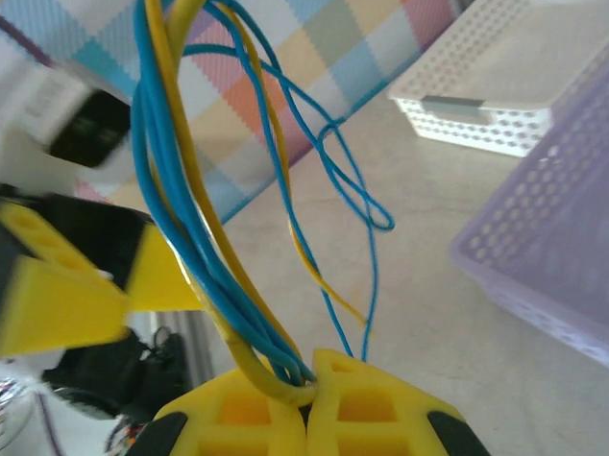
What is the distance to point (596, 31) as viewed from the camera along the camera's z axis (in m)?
0.458

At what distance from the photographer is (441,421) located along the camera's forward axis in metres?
0.060

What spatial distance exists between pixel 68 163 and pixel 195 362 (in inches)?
14.37

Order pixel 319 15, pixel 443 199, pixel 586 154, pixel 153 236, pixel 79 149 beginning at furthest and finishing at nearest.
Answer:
pixel 319 15 > pixel 443 199 > pixel 586 154 > pixel 153 236 > pixel 79 149

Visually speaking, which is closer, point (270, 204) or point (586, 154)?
point (586, 154)

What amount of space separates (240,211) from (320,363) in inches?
24.12

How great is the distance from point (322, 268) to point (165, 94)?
422 mm

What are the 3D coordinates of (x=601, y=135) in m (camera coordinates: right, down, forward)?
(0.265, -0.082, 0.337)

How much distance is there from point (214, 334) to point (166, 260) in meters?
0.312

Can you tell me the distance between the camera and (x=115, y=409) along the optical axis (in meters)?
0.394

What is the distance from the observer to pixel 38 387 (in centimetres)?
37.4

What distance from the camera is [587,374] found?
262 mm

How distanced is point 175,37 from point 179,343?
53.0 cm

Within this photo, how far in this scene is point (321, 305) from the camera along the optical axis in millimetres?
438

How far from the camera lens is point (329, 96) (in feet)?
2.288

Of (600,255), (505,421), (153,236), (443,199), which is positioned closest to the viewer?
(153,236)

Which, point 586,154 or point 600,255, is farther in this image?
point 586,154

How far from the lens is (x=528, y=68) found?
19.11 inches

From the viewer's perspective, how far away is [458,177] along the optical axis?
0.442 m

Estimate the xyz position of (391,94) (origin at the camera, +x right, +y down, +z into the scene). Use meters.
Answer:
(0.110, -0.170, 0.480)

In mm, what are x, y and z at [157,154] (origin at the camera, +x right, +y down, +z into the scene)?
(-25, -12, 63)

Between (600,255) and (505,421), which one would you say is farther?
(600,255)

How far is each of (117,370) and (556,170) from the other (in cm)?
46.0
